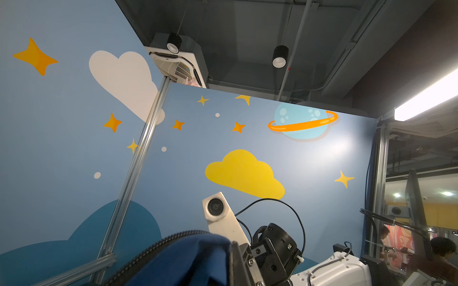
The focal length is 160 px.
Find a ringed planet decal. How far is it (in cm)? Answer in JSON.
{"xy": [310, 124], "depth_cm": 72.4}
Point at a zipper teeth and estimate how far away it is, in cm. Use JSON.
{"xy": [188, 232], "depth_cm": 9.5}
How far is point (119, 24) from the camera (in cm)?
55.3
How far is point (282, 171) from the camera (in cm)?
69.8
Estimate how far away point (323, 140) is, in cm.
70.3
